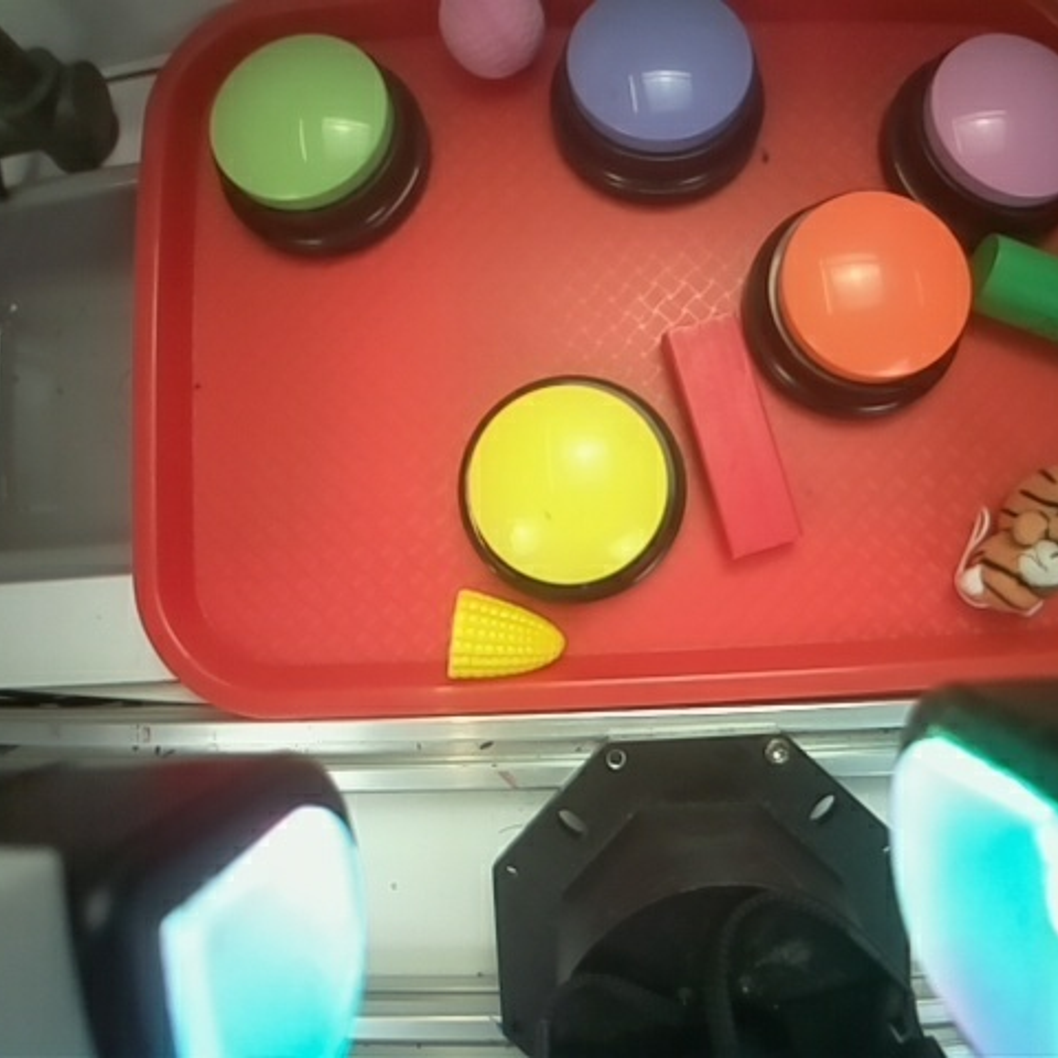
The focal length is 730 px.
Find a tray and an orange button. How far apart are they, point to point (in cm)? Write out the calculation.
Tray: pixel (300, 552), depth ≈ 28.8 cm
Orange button: pixel (873, 287), depth ≈ 26.3 cm
Difference in the image plane ≈ 24.2 cm
Depth difference = 28.8 − 26.3 = 2.5 cm
Distance = √(difference in the image plane² + depth difference²) = √(24.2² + 2.5²) = 24.3 cm
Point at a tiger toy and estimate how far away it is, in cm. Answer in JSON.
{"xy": [1043, 536], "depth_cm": 26.7}
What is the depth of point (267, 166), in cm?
26.6
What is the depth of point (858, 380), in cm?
26.9
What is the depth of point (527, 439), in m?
0.262
